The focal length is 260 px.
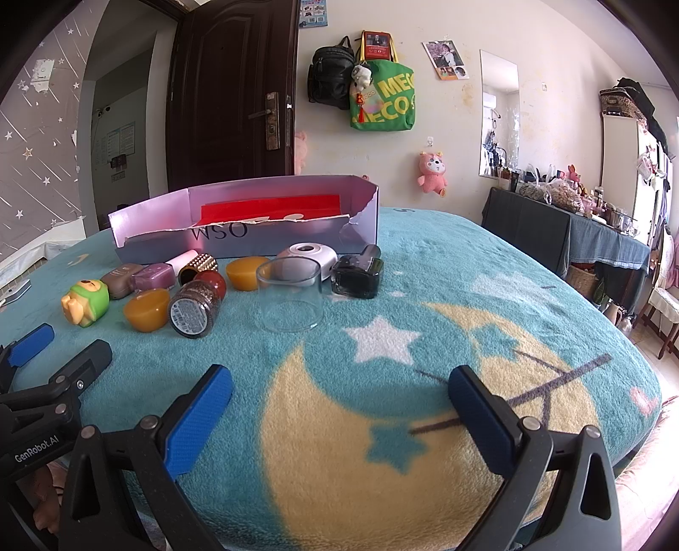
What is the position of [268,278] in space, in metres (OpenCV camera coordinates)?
(-0.042, -0.009, 0.147)

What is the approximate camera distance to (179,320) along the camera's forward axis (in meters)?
0.129

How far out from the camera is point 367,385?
11.1 cm

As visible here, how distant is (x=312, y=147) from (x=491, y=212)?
41.36 inches

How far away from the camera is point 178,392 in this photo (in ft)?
0.324

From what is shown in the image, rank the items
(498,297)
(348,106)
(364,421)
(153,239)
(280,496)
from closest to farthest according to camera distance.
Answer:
(280,496) < (364,421) < (498,297) < (153,239) < (348,106)

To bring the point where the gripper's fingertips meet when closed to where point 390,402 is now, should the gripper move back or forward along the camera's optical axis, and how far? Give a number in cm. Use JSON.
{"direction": "back", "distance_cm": 2.7}

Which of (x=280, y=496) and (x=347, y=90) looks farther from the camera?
(x=347, y=90)

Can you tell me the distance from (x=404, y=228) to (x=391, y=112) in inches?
38.51

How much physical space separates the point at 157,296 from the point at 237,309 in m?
0.060

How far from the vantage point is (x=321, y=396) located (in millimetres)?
105

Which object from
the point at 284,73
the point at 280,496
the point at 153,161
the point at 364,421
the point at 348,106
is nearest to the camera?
the point at 280,496

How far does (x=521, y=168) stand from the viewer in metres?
1.202

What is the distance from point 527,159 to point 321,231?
172.0cm

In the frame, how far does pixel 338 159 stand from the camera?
1212 mm

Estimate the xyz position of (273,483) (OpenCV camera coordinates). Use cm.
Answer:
(-2.2, 6.4, 6.8)

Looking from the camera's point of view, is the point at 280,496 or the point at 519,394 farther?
the point at 519,394

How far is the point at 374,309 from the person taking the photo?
168 mm

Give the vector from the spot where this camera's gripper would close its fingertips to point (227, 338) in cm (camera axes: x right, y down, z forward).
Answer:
(-6.6, -1.1, 0.9)

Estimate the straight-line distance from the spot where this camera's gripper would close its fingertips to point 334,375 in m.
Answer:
0.013

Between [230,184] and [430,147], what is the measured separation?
1.188m

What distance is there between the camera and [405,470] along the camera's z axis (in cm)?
7.4

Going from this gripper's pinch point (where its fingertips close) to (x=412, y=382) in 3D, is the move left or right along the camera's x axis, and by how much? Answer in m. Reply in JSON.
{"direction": "right", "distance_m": 0.032}

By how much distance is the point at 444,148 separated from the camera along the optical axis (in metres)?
1.178

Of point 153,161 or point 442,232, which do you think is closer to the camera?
point 442,232

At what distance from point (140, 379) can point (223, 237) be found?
0.524ft

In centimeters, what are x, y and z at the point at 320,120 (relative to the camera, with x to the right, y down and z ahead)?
(-10.4, -87.9, 110.4)
